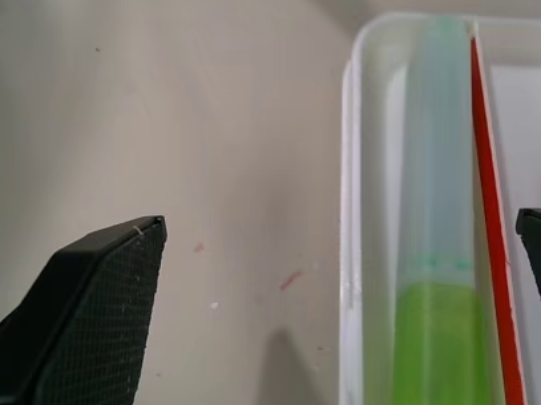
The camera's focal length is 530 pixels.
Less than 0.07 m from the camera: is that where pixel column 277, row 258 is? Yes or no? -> No.
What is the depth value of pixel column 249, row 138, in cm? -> 16.5 cm.
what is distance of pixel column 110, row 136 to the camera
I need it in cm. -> 16.8 cm.
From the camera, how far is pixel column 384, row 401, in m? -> 0.132 m.
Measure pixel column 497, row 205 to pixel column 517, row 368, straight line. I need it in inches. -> 1.6 in.
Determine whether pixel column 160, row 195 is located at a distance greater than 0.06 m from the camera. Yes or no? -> Yes.
